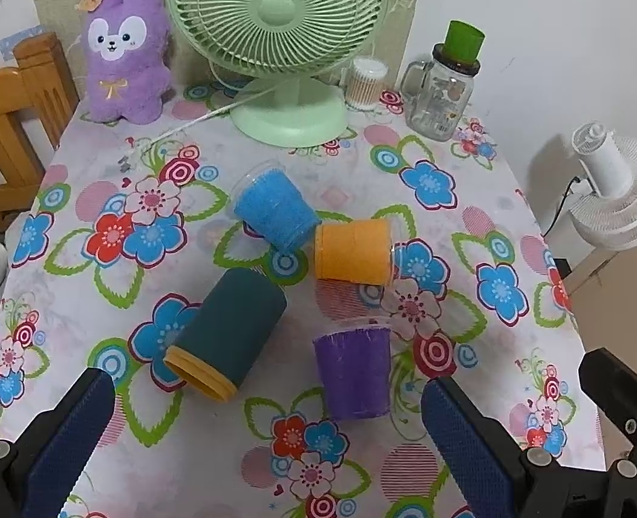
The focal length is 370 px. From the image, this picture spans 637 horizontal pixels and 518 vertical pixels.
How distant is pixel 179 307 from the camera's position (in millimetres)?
353

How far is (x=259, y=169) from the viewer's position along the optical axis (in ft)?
1.54

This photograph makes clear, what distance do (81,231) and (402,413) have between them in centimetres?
41.1

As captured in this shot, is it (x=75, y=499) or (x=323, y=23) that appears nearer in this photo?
(x=75, y=499)

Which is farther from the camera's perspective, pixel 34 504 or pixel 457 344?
pixel 457 344

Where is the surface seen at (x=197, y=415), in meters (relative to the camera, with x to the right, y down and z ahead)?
(-0.106, 0.142, 0.301)

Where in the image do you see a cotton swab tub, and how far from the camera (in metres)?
(367, 82), 0.529 metres

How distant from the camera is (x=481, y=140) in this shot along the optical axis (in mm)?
591

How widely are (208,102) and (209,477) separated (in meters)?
0.52

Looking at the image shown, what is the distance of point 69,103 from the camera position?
0.48 metres

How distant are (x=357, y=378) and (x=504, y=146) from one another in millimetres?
744

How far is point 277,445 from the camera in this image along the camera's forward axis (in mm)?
298

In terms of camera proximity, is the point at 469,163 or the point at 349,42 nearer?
the point at 349,42

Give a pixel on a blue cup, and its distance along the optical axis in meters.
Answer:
(275, 207), 0.366 meters

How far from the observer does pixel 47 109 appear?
0.47 m

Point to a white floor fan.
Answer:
[617, 193]

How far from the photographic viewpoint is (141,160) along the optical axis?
0.45 metres

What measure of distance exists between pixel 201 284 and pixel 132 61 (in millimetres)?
330

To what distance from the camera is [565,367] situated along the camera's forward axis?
38.2 centimetres

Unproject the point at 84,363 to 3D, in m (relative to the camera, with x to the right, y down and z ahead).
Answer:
(-0.227, 0.104, 0.302)

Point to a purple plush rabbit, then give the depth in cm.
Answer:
(126, 49), 39.9 cm

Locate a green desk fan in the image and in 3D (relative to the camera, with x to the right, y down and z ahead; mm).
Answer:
[279, 25], at (-30, -226, 308)

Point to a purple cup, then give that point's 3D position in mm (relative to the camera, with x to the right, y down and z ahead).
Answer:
[353, 375], at (30, 93, 287)
